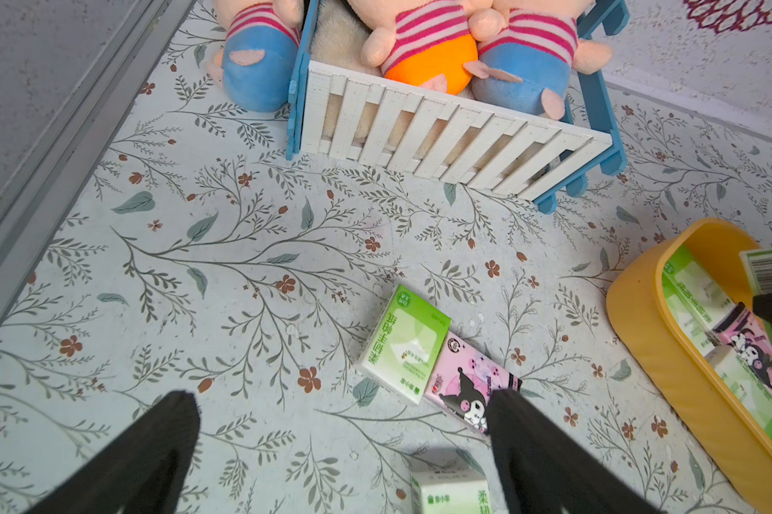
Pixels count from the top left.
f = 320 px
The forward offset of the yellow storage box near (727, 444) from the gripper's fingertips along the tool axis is 9.9 centimeters.
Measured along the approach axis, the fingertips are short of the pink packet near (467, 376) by 11.7 centimeters.
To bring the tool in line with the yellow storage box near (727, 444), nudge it right.
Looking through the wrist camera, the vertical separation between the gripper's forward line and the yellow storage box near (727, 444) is 18.3 centimeters down.
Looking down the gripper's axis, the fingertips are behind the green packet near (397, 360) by 11.8 centimeters.
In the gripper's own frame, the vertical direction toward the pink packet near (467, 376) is down.
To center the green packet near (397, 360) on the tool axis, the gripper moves 3.6 centimeters to the right and 11.5 centimeters down.
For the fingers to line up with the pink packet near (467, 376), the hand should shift 9.3 centimeters to the right.
